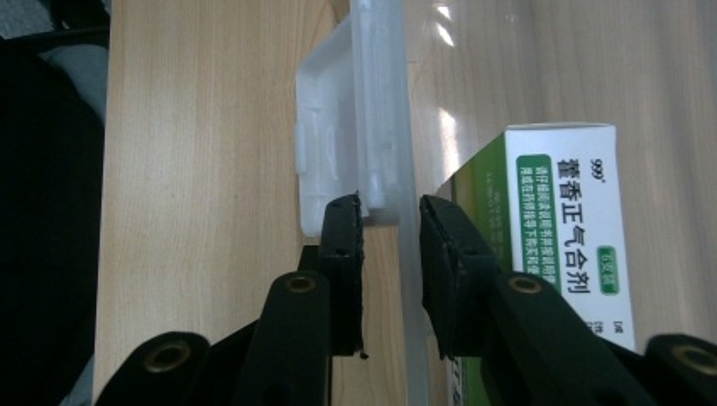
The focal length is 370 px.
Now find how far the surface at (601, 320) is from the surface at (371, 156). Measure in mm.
I get 68mm.
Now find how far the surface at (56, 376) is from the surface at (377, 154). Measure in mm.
I get 299mm.
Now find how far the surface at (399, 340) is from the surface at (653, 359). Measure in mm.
I get 135mm.
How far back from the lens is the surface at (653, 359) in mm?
Depth: 56mm.
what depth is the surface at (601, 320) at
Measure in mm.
It's about 88mm away.
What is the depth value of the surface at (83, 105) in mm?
276mm.
